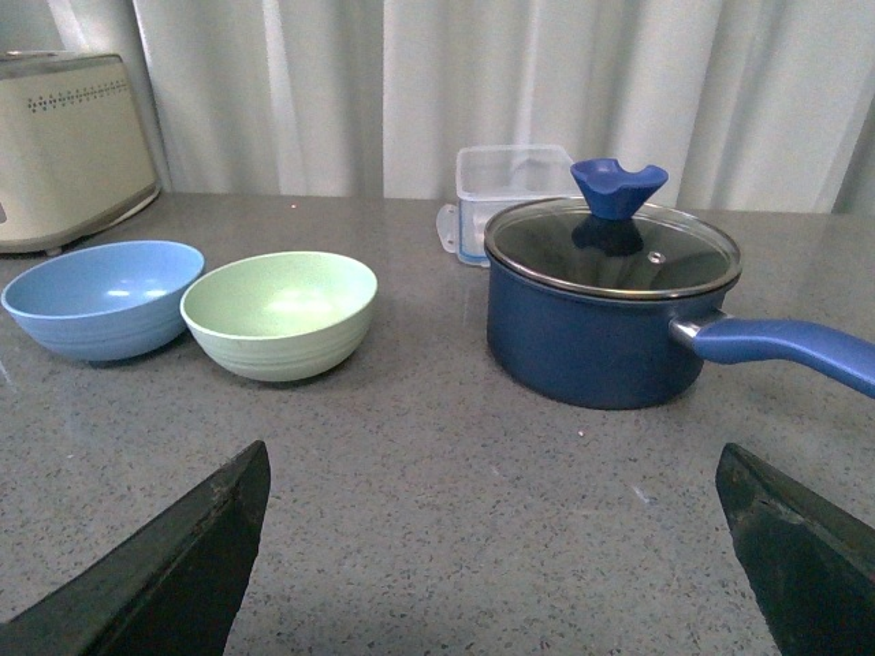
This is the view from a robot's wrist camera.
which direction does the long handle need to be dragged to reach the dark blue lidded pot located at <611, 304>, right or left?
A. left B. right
A

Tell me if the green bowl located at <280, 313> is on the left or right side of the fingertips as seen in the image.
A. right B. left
B

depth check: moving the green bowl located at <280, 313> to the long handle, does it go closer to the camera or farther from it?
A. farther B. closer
B

